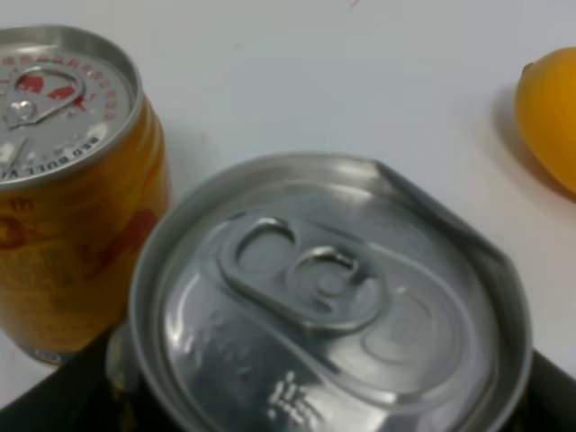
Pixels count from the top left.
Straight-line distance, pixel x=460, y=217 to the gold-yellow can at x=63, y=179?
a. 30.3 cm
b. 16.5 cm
b
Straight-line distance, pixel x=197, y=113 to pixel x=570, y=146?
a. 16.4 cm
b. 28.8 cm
a
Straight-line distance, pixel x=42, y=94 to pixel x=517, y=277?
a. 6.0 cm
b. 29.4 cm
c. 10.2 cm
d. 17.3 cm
d
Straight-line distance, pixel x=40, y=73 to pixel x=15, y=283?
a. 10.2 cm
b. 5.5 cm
b
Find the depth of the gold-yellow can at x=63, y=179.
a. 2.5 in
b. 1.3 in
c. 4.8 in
c
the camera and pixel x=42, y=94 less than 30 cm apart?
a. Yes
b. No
a
